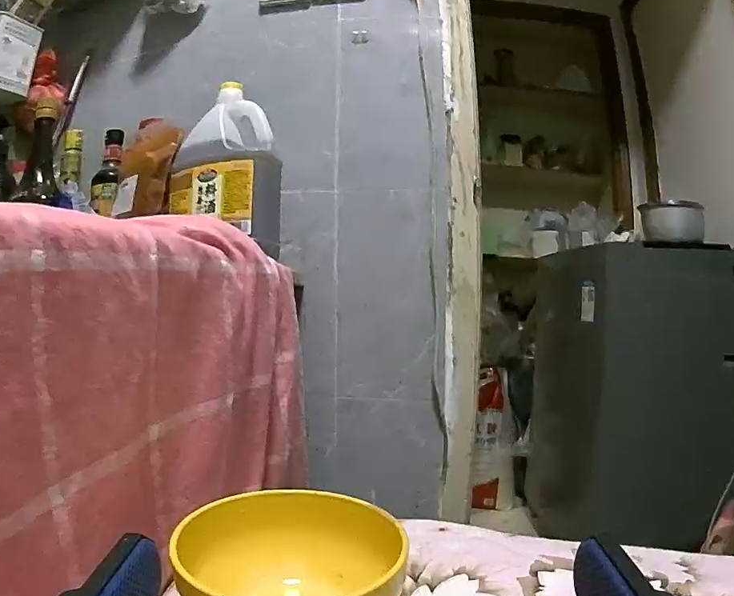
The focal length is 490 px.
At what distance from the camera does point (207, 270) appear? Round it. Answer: 35 cm
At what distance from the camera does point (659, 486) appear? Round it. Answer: 98 cm
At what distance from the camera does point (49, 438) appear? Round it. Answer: 18 cm
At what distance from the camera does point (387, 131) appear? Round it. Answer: 69 cm
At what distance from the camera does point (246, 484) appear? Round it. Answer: 42 cm
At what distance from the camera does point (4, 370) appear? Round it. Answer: 16 cm
